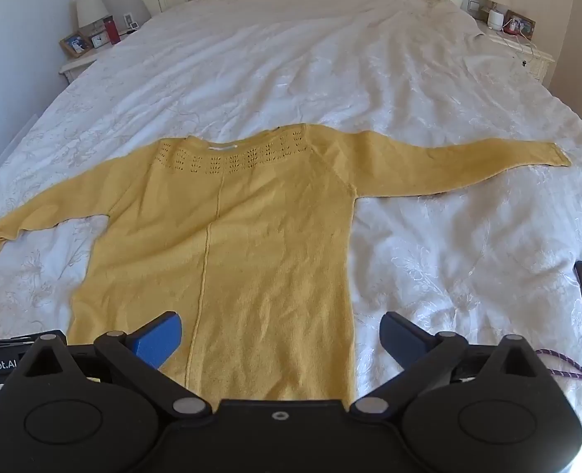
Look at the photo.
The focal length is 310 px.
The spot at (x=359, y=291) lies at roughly 0.353 metres from the camera.
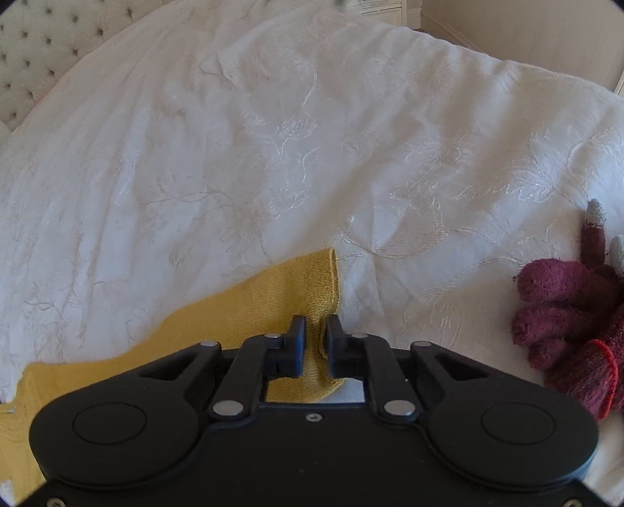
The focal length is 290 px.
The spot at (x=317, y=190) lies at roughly 0.244 metres from the camera.
